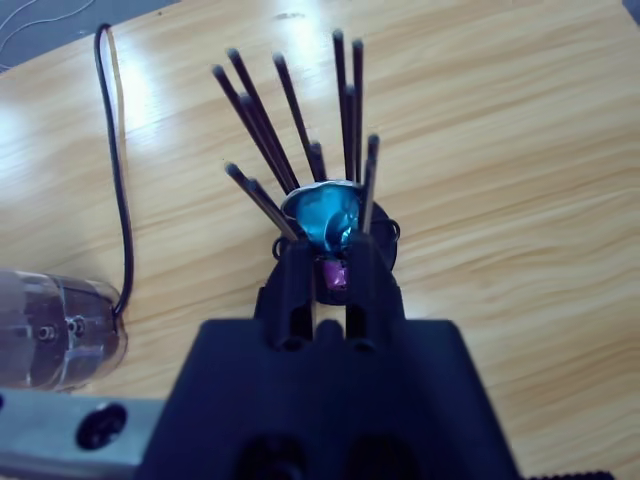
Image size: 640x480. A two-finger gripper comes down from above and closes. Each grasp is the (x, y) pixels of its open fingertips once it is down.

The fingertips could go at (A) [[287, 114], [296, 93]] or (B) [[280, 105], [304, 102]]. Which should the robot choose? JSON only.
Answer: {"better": "B", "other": "too_narrow"}

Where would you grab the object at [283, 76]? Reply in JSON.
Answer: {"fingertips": [[277, 112], [309, 103]]}

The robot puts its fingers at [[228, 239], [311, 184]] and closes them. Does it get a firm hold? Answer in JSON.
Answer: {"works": true}

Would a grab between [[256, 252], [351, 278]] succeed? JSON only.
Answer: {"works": false, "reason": "slips"}

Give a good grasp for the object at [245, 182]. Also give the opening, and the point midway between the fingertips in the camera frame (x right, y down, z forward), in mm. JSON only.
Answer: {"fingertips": [[251, 233], [295, 194]], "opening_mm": 29, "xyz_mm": [-27, -19, 145]}

